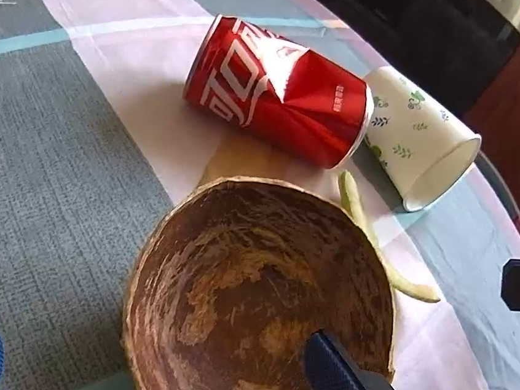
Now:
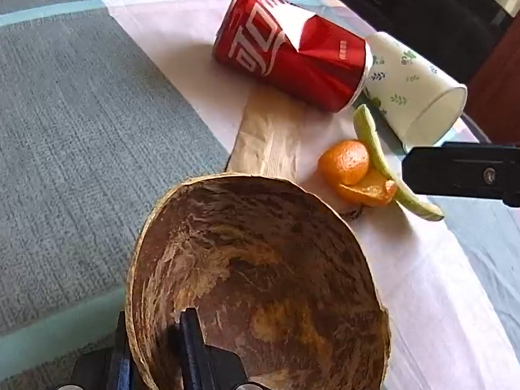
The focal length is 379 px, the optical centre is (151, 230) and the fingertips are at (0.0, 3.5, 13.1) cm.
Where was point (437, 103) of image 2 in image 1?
[448, 157]
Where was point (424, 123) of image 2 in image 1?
[432, 178]
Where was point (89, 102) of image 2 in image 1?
[33, 167]
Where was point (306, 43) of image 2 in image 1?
[293, 90]
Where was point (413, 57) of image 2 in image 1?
[422, 99]
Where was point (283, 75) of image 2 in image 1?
[264, 126]
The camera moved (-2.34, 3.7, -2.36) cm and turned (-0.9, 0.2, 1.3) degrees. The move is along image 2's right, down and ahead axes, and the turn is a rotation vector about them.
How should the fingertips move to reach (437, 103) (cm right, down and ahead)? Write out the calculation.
In image 1: (448, 157)
Lens distortion: too large to triangulate
Depth by eye ~ 18.8 cm
Right of the camera ~ 19.0 cm
Down from the camera ~ -8.4 cm
From the fingertips = (right, down, depth) - fingertips = (19.0, -8.4, 18.8) - (0.0, 3.5, 13.1) = (19.0, -11.9, 5.7) cm
Would closing now pinch that exact spot? no
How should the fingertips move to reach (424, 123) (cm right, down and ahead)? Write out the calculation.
In image 1: (432, 178)
Lens distortion: too large to triangulate
Depth by eye ~ 21.0 cm
Right of the camera ~ 19.4 cm
Down from the camera ~ -7.6 cm
From the fingertips = (right, down, depth) - fingertips = (19.4, -7.6, 21.0) - (0.0, 3.5, 13.1) = (19.4, -11.1, 7.9) cm
Would closing now pinch that exact spot? no
